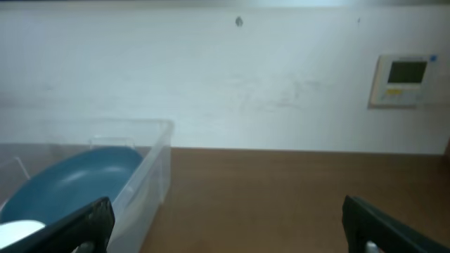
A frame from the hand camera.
From the tips of the fingers, how far is it to the blue dish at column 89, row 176? Approximately 42.3 centimetres.
